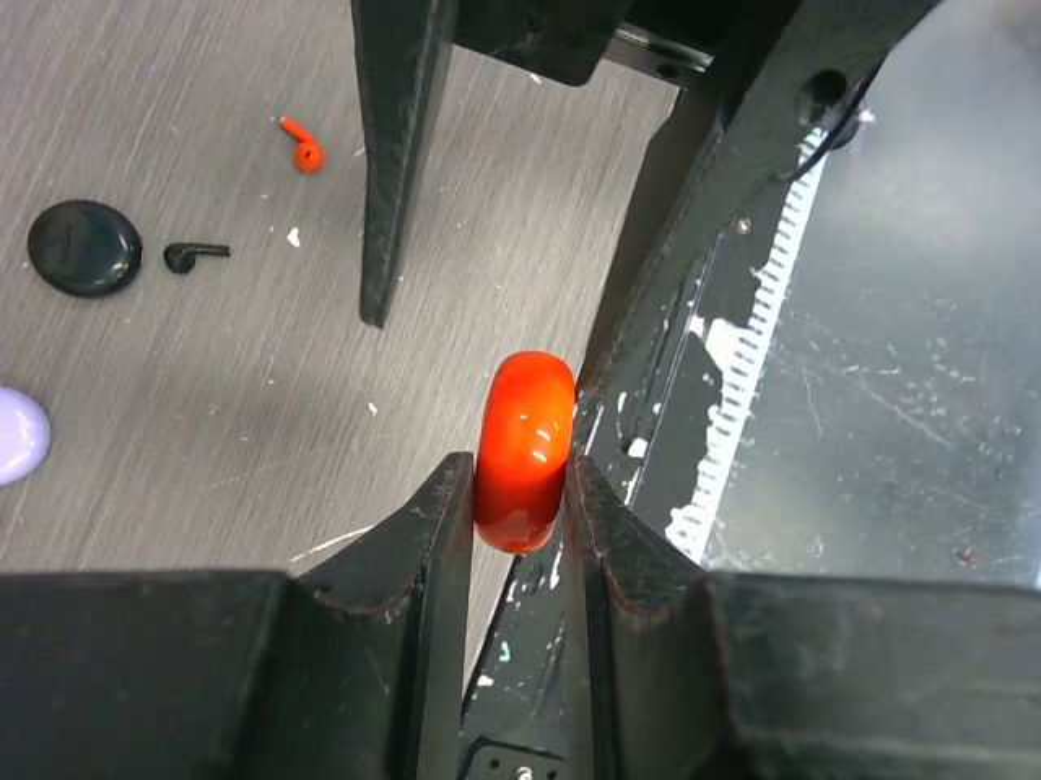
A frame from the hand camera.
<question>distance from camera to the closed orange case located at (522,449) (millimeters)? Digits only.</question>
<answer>134</answer>
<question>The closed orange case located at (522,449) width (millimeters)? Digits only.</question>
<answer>20</answer>
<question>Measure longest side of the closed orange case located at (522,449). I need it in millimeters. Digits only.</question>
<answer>47</answer>
